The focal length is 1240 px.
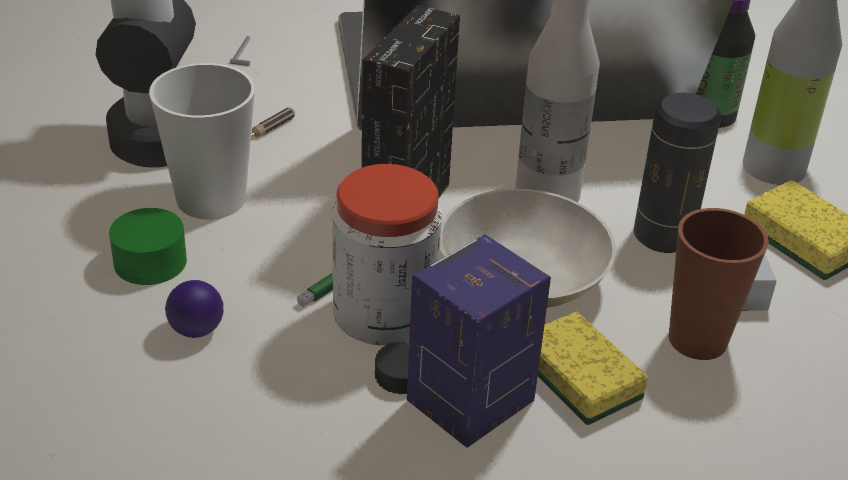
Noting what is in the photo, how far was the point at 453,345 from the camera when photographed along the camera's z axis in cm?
84.3

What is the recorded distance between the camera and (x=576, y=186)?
110.7 cm

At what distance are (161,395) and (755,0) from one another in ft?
2.919

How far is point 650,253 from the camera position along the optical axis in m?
1.071

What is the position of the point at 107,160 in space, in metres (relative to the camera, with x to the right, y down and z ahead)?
(-0.293, -0.074, 1.148)

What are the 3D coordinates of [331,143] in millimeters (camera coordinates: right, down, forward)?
(-88, -92, 1185)

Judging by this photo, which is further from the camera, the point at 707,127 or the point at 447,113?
the point at 447,113

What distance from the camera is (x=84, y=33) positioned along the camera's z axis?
4.370ft

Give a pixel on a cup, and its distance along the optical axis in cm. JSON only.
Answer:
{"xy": [712, 280], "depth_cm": 90.9}

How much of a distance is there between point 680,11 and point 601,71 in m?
0.097

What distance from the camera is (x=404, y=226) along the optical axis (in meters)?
0.893

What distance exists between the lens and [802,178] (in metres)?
1.168

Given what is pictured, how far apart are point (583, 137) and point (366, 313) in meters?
0.268

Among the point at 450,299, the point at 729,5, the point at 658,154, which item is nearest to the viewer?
the point at 450,299

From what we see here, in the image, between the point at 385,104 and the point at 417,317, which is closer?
the point at 417,317

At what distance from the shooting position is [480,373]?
84.6 cm

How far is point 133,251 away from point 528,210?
1.097 ft

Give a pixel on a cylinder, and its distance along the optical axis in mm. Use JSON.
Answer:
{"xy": [148, 246], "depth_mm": 997}

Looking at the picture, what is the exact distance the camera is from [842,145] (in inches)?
47.97
